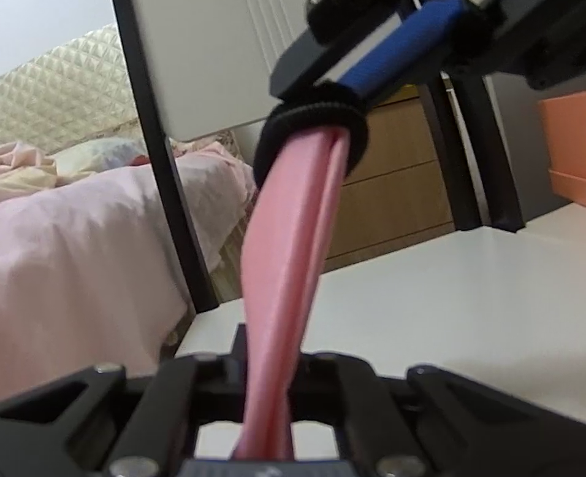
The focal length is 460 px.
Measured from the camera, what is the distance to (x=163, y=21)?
0.478 meters

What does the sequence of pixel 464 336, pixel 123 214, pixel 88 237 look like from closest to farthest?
pixel 464 336 → pixel 88 237 → pixel 123 214

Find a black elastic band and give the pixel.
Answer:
[311,123]

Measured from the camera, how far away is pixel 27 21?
1.285m

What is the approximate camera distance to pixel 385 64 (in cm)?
12.9

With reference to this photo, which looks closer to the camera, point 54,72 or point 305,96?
point 305,96

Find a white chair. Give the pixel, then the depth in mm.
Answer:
(488, 306), 303 mm

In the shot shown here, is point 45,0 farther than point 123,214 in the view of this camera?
Yes

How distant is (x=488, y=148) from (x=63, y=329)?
44.5 centimetres

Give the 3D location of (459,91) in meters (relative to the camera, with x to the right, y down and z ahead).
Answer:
(0.191, -0.165, 0.473)

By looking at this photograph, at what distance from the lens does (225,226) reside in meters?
0.816

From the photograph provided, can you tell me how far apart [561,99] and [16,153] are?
32.18 inches

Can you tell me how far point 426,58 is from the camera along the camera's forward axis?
0.123 m

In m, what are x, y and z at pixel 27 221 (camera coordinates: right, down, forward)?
(-0.205, -0.012, 0.309)

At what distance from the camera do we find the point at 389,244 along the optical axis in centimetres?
103.2

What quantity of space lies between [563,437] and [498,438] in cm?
1.3

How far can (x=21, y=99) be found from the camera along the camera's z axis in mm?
1247

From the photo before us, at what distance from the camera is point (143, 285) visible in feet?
1.371

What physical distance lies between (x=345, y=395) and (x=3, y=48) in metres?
1.762

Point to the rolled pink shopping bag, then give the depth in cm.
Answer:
[292, 244], 11.8 cm
